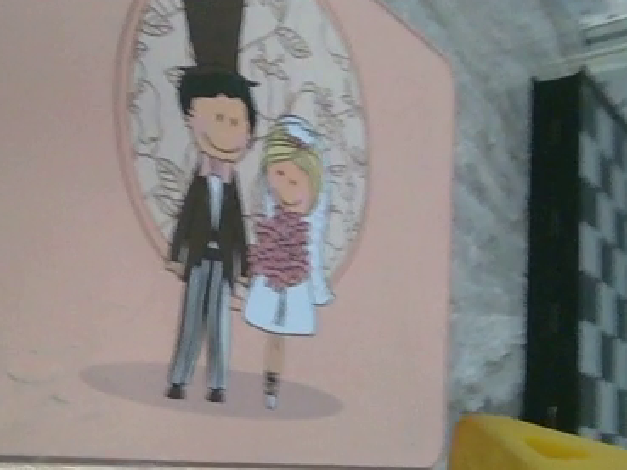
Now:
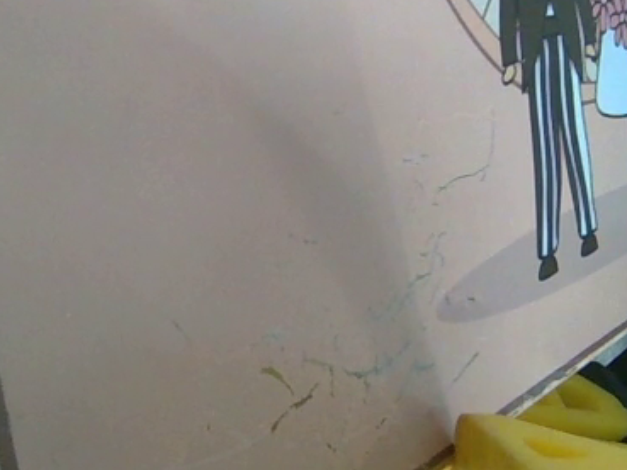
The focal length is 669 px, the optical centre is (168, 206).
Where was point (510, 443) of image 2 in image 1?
on the gripper
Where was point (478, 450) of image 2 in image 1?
on the gripper
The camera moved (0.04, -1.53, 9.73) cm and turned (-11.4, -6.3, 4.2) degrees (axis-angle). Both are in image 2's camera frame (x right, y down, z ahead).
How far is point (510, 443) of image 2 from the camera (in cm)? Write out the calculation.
Match in image 1: it moves with the camera, so can't triangulate
Depth ≈ 7.8 cm
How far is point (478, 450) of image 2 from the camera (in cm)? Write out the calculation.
Match in image 1: it moves with the camera, so can't triangulate
Depth ≈ 8.3 cm
